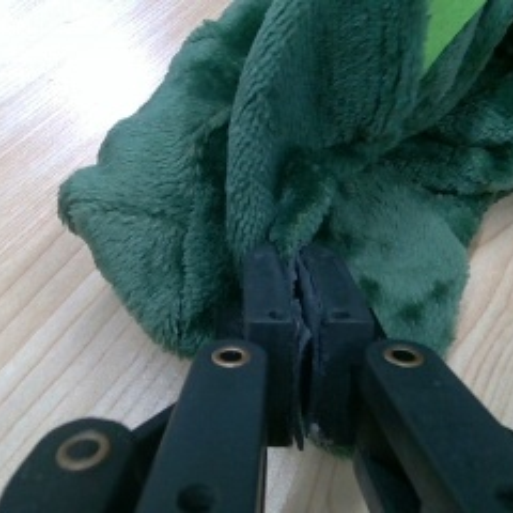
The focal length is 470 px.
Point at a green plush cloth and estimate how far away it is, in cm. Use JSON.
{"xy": [304, 140], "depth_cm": 10.9}
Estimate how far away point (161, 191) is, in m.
0.098
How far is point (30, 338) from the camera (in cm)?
15.4
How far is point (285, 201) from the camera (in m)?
0.105
